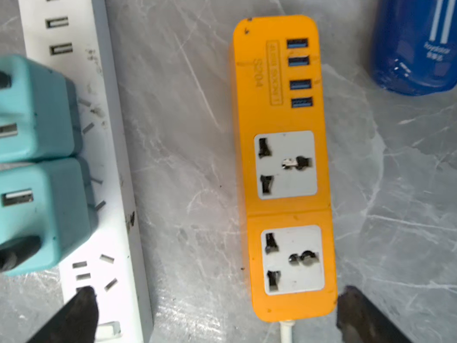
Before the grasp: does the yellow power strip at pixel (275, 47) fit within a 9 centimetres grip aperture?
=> yes
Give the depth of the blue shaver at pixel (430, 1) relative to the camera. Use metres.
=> 0.165 metres
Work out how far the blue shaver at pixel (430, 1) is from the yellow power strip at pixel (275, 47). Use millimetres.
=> 92 millimetres
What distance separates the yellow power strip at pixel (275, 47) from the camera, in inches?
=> 6.4 inches
